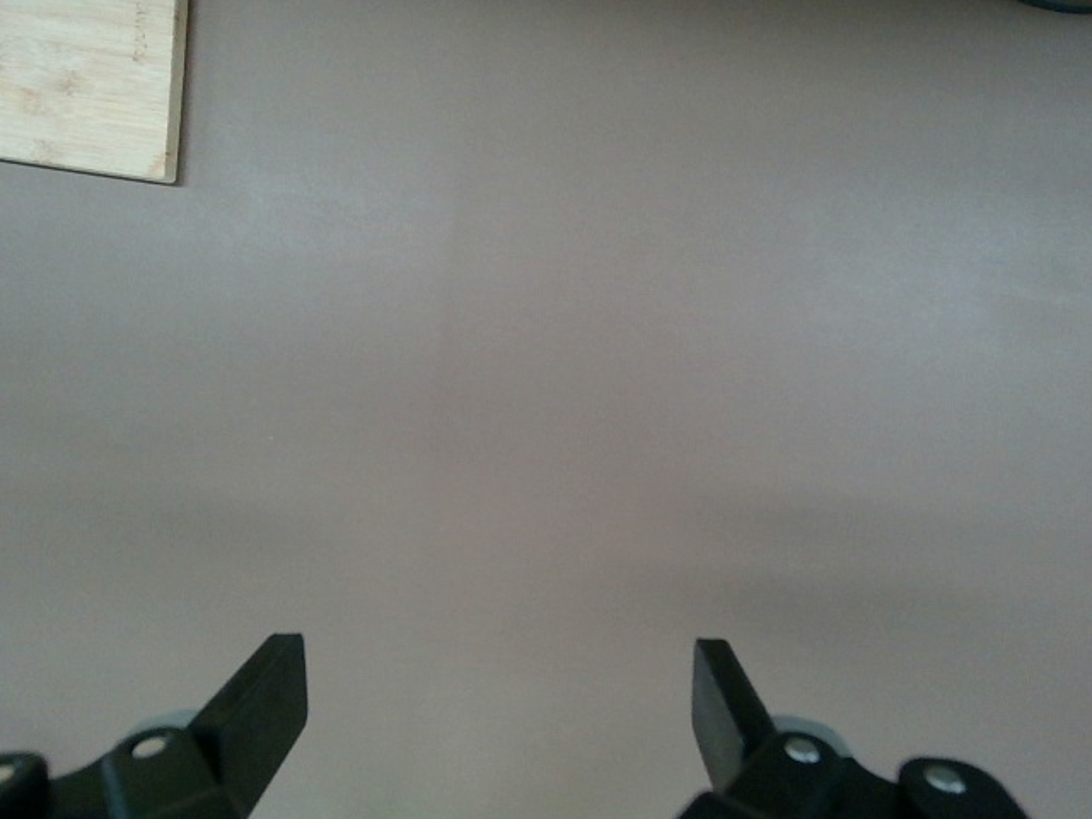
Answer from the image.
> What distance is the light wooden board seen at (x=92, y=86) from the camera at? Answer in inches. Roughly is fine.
~21 inches.
